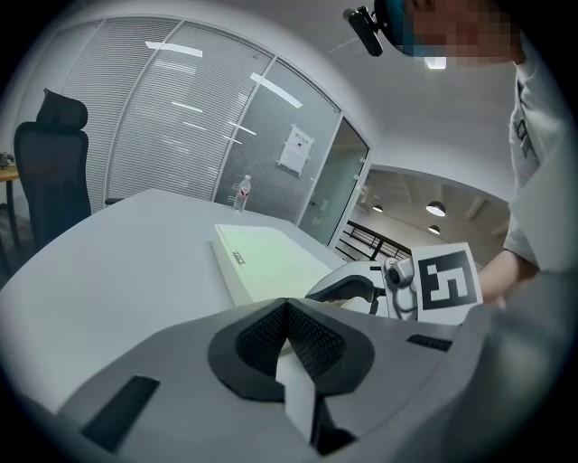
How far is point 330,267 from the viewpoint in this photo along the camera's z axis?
532mm

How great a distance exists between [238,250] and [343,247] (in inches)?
114.17

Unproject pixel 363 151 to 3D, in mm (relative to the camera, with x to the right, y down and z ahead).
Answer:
(1326, -1404, 1952)

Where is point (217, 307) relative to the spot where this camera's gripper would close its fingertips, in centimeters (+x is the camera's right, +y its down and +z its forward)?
(-11.7, 6.4, 7.6)

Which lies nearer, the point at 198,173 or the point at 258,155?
the point at 198,173

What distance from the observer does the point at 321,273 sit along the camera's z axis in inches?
11.93

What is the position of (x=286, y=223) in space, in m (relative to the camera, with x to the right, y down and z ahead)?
(0.001, -0.068, 1.014)

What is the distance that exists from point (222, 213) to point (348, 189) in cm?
213.1

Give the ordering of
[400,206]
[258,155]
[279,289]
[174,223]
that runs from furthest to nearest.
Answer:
[400,206]
[258,155]
[174,223]
[279,289]

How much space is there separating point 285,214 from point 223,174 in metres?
0.855

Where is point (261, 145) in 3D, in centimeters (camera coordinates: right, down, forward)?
(-25.0, -87.6, 120.6)

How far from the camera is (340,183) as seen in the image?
2024 millimetres

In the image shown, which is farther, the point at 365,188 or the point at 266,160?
the point at 365,188

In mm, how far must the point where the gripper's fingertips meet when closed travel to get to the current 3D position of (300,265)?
198

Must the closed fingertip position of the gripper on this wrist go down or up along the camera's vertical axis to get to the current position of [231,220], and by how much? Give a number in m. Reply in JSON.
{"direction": "up", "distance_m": 0.113}

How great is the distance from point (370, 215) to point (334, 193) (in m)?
3.313

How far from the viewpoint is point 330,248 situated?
7.933ft

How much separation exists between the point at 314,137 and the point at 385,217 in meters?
4.105

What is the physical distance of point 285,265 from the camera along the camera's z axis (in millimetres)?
280

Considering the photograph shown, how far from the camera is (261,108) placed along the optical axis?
1.032m

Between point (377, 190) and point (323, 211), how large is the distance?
3.192 meters

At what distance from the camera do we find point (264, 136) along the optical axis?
1.176 m

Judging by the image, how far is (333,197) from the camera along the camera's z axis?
81.76 inches

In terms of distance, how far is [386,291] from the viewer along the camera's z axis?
127 mm

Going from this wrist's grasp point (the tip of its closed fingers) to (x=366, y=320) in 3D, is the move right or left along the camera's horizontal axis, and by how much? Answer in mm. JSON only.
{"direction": "right", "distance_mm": 34}

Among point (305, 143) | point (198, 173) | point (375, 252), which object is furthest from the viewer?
point (375, 252)

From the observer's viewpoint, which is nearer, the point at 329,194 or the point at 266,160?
the point at 266,160
